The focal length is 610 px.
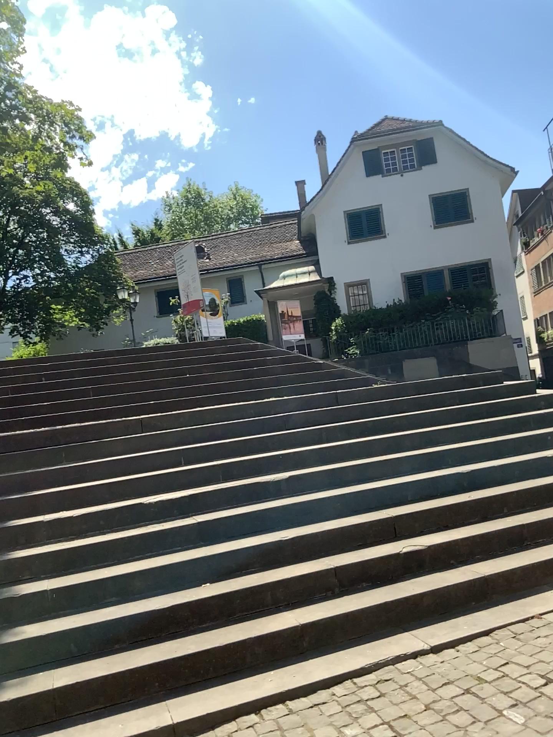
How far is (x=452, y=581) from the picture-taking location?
366 cm

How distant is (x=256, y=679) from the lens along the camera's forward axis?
290cm

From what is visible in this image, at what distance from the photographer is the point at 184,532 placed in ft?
13.4

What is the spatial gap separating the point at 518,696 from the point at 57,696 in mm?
2011

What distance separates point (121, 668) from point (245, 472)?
214cm

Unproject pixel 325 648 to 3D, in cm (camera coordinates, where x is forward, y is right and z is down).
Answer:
(314, 24, 144)

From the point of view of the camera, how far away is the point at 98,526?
413 cm

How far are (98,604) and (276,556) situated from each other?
1.10 m

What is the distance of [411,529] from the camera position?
4.17 m

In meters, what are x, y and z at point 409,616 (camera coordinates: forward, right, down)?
(3.37, 0.72, 1.37)

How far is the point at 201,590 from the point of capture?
11.5 ft

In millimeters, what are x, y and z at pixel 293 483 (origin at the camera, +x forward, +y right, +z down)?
(4801, 127, 917)

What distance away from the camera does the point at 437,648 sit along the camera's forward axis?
3.03m

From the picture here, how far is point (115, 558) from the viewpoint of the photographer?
149 inches

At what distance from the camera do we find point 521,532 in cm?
422
